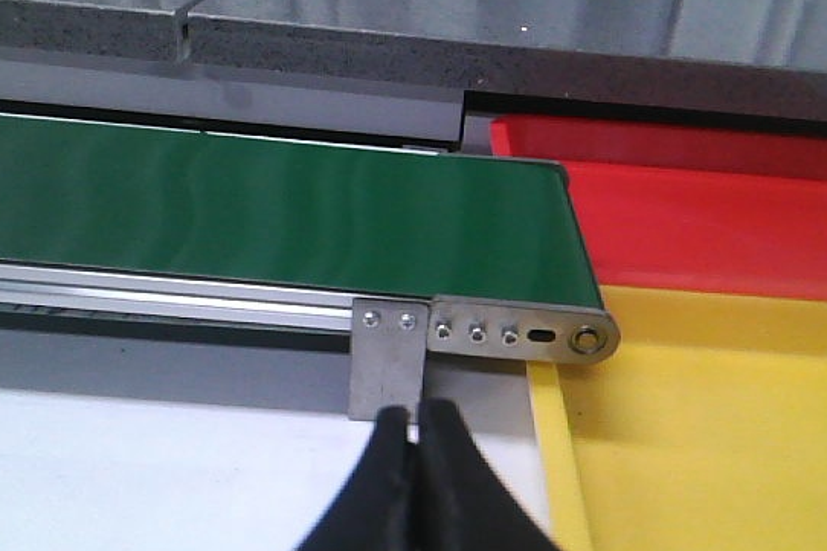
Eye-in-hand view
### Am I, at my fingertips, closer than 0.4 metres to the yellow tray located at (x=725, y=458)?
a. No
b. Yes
b. Yes

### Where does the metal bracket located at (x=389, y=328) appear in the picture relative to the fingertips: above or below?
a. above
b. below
a. above

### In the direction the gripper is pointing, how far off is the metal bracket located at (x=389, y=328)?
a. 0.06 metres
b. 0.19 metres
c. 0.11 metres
b. 0.19 metres

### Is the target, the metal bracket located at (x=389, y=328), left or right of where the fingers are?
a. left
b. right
a. left

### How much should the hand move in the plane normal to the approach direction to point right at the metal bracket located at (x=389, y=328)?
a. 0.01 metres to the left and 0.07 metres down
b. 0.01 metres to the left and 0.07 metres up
a. 0.01 metres to the left and 0.07 metres down

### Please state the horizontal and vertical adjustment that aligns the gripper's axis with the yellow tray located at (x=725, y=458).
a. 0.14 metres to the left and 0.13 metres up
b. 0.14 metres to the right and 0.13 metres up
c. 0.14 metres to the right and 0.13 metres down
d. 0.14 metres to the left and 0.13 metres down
c. 0.14 metres to the right and 0.13 metres down

